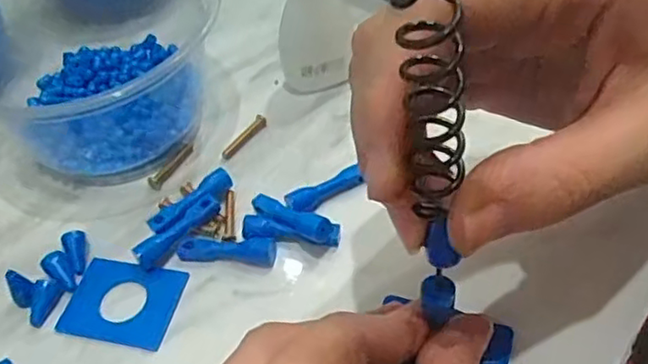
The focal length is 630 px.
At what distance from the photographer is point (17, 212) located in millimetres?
269

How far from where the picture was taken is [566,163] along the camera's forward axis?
14.4 cm

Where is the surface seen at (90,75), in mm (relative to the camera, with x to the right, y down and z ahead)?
(-110, -50, 297)

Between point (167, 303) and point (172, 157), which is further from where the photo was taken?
point (172, 157)

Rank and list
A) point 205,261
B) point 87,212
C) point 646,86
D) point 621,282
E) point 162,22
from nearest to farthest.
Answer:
point 646,86, point 621,282, point 205,261, point 87,212, point 162,22

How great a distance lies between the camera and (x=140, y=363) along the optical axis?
0.218 metres

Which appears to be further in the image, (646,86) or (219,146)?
(219,146)

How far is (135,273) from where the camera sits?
241mm

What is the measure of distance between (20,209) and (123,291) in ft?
0.229

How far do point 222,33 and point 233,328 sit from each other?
0.173 m

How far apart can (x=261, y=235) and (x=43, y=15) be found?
0.207 meters

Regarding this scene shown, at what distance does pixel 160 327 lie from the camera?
0.227 m

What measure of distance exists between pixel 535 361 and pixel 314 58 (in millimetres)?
158

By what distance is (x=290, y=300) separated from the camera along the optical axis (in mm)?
231

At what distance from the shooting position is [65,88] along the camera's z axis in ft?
0.967

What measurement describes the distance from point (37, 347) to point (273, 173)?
0.110m

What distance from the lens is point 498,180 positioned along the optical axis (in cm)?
14.1

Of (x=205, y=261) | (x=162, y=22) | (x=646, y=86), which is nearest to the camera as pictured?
(x=646, y=86)

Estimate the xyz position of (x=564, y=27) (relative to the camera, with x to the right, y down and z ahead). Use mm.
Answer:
(56, -36, 148)

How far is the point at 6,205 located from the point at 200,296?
104 millimetres

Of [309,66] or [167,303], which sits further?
[309,66]

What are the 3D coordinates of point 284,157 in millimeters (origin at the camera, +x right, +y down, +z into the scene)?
(-17, -11, 274)

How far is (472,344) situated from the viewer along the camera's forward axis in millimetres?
181
